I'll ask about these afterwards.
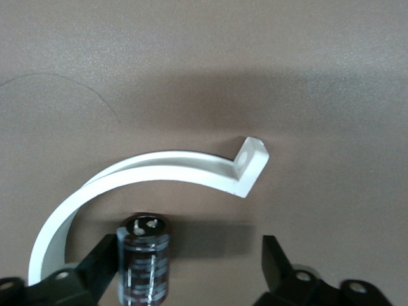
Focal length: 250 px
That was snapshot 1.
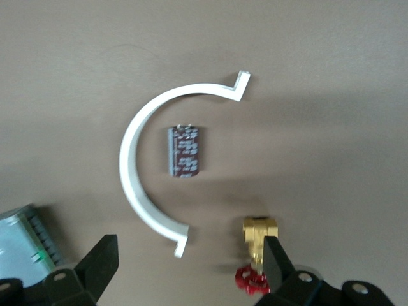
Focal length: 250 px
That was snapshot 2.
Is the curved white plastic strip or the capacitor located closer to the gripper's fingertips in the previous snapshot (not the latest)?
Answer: capacitor
